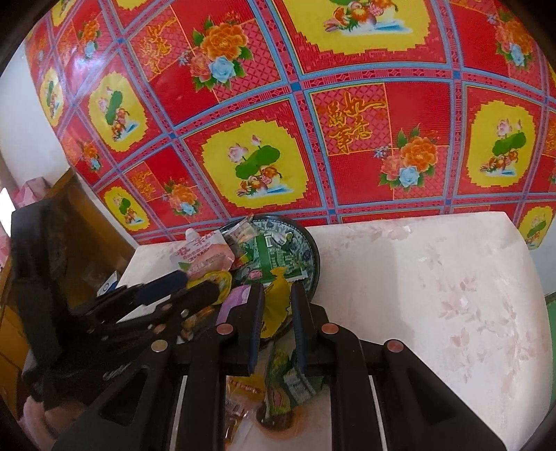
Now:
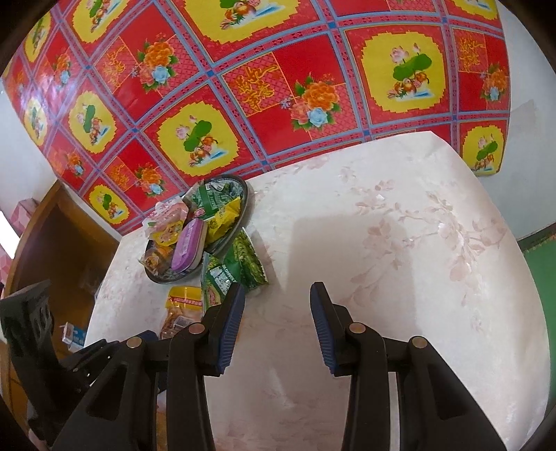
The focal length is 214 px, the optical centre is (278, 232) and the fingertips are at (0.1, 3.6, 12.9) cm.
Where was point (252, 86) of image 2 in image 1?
[347, 119]
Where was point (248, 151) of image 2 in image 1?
[317, 195]
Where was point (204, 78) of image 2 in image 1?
[285, 91]
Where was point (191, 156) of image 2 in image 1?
[242, 185]
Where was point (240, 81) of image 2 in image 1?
[334, 109]
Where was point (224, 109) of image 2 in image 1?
[302, 139]
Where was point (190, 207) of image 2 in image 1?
[237, 253]
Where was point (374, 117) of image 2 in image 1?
[460, 187]
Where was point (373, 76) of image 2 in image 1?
[475, 145]
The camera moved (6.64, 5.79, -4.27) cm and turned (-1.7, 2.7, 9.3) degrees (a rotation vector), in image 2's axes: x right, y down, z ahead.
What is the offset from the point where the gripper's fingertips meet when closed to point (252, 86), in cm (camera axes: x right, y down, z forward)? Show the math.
Same point in image 1: (347, 119)
Lens distortion: too large to triangulate
Estimated depth ≈ 20.5 cm
Right of the camera ≈ -3.0 cm
Down from the camera ≈ -17.1 cm
From the fingertips = (right, down, depth) - fingertips = (-3.0, -17.1, 20.5) - (0.1, 3.6, 12.9) = (-3.1, -20.7, 7.6) cm
Is that point where the fingertips would close? no
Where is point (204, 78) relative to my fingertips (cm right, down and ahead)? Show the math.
Same point in image 1: (285, 91)
Lens distortion: too large to triangulate
Estimated depth ≈ 19.3 cm
Right of the camera ≈ -8.8 cm
Down from the camera ≈ -18.3 cm
From the fingertips = (right, down, depth) - fingertips = (-8.8, -18.3, 19.3) - (0.1, 3.6, 12.9) = (-8.9, -21.9, 6.4) cm
Is that point where the fingertips would close? no
